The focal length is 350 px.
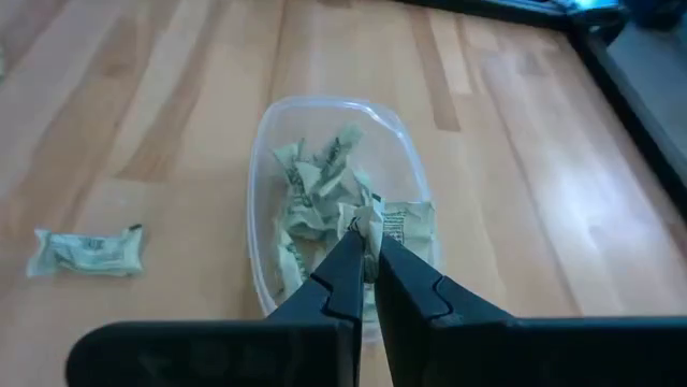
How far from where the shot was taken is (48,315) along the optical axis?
171mm

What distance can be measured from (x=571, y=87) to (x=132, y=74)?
425 millimetres

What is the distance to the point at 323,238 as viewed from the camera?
19.9cm

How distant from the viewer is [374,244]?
0.096m

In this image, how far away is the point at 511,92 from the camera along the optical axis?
347mm

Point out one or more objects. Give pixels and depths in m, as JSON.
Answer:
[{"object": "tub", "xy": [321, 105], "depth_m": 0.225}]

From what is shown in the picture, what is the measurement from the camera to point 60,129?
232 mm

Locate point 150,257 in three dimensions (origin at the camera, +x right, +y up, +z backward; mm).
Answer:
(-107, -36, -196)

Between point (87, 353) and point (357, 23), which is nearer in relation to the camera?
point (87, 353)

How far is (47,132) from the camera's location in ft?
0.749

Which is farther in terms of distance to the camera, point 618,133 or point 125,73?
point 618,133

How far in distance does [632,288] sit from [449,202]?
13.9 cm

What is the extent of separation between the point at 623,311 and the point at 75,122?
1.285 ft

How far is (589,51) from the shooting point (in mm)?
403

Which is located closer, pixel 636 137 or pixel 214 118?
pixel 214 118

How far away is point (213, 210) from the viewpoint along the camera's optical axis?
0.717 feet

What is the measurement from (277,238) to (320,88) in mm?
167

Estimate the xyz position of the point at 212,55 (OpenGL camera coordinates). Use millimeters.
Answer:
(-111, 118, -300)
